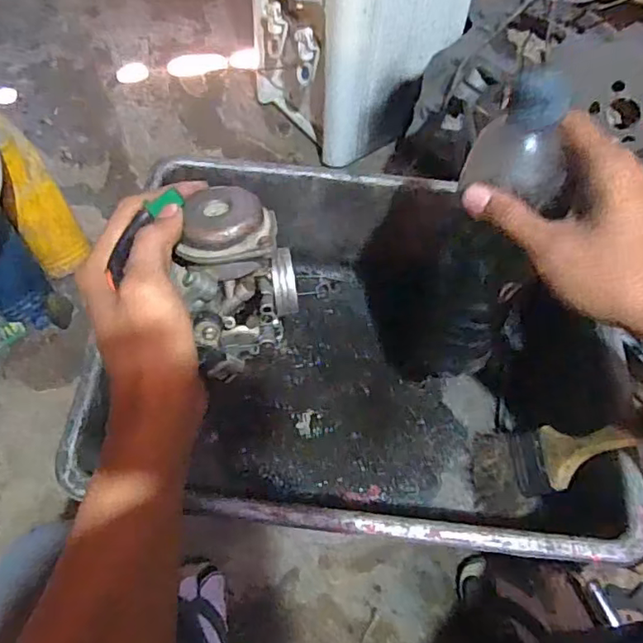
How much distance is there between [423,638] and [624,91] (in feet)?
3.047

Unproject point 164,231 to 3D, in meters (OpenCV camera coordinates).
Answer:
(-0.080, -0.045, 0.282)

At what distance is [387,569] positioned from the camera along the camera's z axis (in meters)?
0.786

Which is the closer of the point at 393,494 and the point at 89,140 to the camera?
the point at 393,494

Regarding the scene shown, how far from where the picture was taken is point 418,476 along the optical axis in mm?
488

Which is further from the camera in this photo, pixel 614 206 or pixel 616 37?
pixel 616 37

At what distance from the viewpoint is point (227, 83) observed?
50.79 inches

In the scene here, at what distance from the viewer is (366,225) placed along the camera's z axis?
531mm

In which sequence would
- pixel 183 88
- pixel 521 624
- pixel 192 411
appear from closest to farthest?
pixel 192 411 → pixel 521 624 → pixel 183 88

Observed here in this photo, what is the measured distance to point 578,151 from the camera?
0.319 metres

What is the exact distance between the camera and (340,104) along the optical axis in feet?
3.426

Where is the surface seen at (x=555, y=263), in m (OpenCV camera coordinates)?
(0.127, -0.031, 0.316)

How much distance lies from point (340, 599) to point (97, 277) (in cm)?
63.8

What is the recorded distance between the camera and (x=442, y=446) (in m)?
0.506

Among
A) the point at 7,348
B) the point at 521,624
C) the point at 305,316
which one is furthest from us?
the point at 7,348

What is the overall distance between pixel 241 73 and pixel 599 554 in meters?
1.245

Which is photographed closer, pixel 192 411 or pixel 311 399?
pixel 192 411

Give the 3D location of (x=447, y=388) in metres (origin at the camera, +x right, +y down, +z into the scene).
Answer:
(0.116, 0.063, 0.533)

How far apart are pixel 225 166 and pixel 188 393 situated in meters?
0.270

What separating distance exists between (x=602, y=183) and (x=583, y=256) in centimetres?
4.0

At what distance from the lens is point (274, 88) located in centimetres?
122.1

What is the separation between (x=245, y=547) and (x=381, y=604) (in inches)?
7.88

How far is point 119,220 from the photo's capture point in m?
0.306
